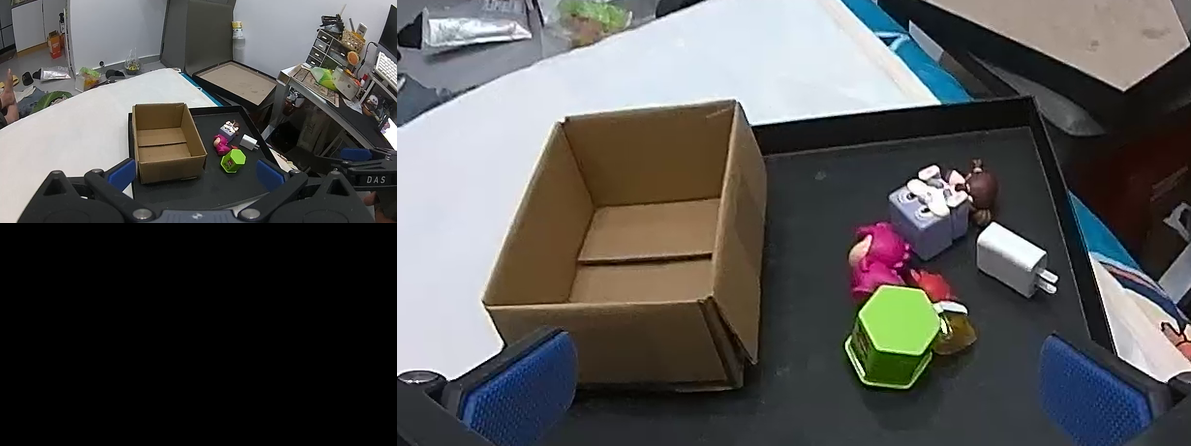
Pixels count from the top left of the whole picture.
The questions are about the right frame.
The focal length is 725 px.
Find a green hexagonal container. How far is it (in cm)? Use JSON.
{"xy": [890, 334], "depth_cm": 42.7}
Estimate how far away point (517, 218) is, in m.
0.48
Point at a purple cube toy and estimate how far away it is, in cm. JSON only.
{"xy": [925, 213], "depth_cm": 52.2}
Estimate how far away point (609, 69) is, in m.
0.81
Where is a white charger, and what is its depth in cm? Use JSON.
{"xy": [1011, 260], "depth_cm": 48.0}
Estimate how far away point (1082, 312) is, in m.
0.48
